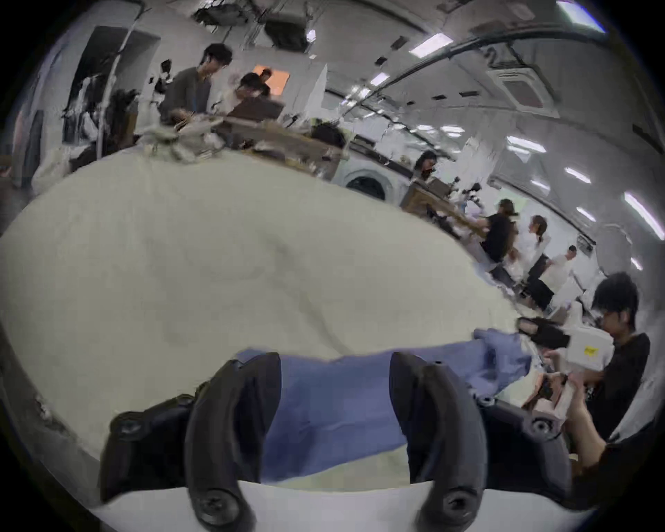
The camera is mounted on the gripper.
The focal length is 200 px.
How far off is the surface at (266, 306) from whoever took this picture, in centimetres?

Roughly 23.9 centimetres.

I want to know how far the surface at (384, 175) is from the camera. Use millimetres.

Roughly 1341 millimetres.

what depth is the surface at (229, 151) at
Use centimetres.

Roughly 78.1 centimetres.

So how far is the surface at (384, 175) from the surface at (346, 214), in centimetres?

Roughly 93.2 centimetres.

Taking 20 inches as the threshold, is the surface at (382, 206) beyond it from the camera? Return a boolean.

True

